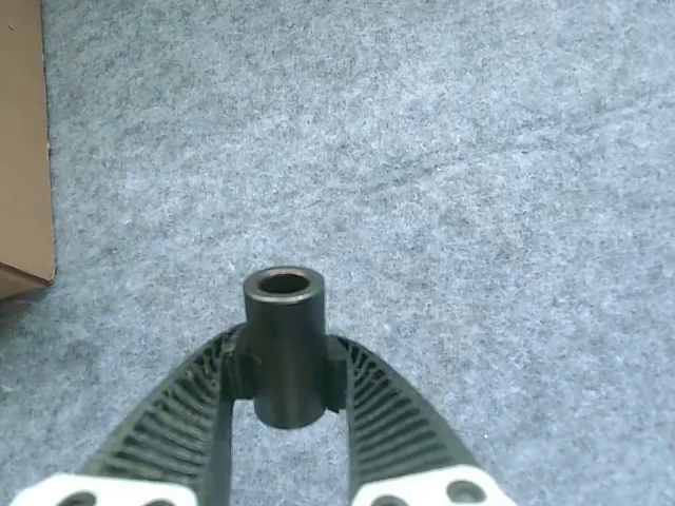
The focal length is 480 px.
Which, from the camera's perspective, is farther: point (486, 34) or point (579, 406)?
point (486, 34)

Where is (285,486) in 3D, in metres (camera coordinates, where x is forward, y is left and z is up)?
(0.158, 0.015, -0.080)

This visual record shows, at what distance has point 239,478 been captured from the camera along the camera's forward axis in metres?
0.160

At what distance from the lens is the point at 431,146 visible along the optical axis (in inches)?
7.47

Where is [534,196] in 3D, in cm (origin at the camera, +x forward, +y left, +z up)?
(17.7, -7.5, 1.7)

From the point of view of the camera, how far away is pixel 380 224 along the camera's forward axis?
0.182m

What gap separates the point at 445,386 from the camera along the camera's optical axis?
16.1 centimetres

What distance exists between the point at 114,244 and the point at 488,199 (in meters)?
0.148

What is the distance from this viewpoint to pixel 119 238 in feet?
0.639

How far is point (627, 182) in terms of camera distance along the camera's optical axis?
0.174 meters

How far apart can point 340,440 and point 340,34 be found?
0.545 feet

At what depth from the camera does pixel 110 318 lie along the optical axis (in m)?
0.184

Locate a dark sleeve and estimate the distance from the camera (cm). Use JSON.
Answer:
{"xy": [283, 317], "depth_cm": 10.2}

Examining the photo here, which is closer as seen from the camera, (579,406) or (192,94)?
(579,406)

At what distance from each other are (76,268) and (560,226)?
18.6 cm

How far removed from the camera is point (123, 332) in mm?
181

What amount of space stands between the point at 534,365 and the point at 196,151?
0.502 ft

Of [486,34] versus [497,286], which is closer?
[497,286]
